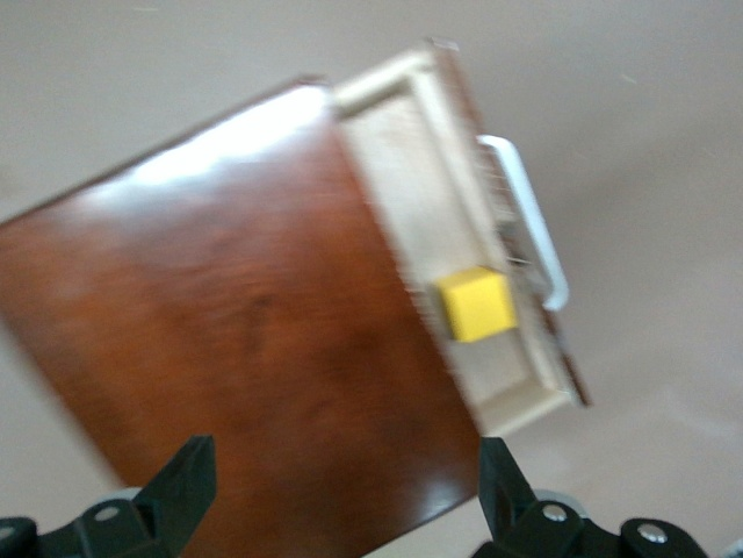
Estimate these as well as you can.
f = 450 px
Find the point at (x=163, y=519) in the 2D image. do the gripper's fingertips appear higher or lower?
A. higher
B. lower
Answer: A
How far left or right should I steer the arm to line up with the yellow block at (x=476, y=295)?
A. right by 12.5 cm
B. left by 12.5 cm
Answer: A
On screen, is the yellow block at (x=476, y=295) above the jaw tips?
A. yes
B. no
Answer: A
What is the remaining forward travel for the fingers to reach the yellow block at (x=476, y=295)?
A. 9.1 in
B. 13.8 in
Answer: B
